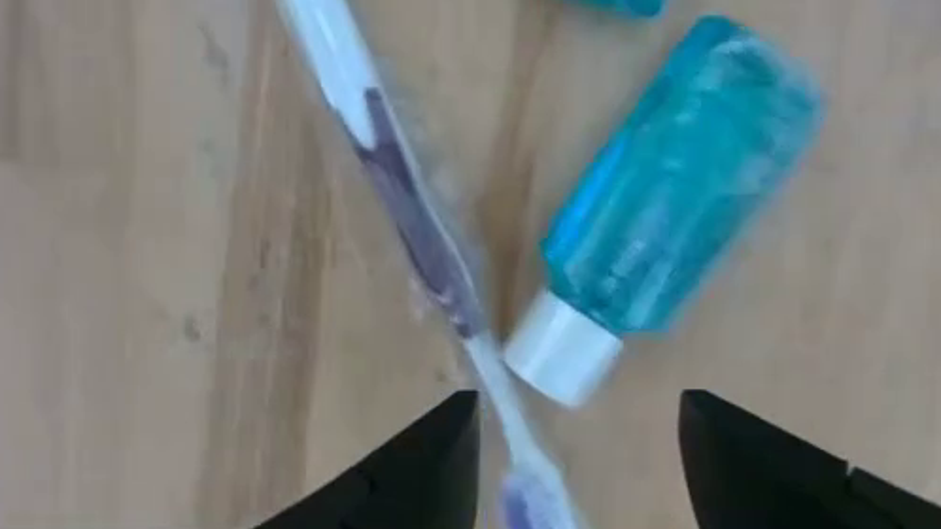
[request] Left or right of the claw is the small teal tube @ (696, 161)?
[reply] It's right for the small teal tube @ (696, 161).
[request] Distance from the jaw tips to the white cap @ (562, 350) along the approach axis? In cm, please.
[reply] Roughly 3.7 centimeters.
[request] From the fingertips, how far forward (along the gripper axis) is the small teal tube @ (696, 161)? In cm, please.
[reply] About 4.4 centimeters, forward only.
